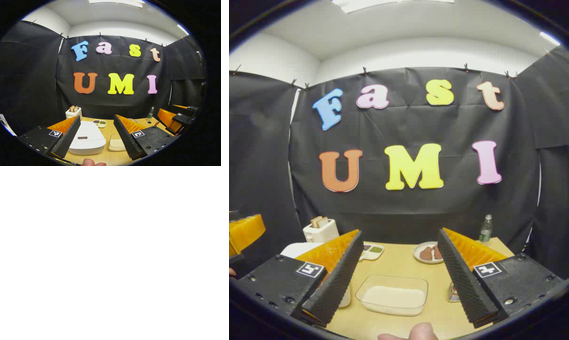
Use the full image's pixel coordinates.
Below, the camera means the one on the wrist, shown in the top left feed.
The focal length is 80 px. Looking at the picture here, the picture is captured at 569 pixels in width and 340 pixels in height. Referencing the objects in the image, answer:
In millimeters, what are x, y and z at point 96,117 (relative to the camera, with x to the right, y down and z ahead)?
(-169, 496, 838)

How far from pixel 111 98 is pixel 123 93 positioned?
0.539 feet

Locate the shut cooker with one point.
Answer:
(87, 138)

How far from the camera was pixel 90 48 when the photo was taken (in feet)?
2.898

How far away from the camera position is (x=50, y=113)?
62.5 cm

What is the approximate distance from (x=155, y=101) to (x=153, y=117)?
0.812 ft

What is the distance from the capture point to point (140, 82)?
3.001ft

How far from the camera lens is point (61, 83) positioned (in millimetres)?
796

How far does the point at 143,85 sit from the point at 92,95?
67.5 centimetres

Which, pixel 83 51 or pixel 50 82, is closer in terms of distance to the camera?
pixel 50 82

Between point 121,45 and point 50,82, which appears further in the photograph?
point 121,45

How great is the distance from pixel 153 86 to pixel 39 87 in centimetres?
141.1

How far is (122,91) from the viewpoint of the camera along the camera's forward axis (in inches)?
35.26

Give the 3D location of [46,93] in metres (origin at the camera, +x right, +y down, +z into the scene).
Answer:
(-0.753, 0.135, 0.615)

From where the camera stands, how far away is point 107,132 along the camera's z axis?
0.505 metres

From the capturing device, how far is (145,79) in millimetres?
917

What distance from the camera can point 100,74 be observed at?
889 millimetres
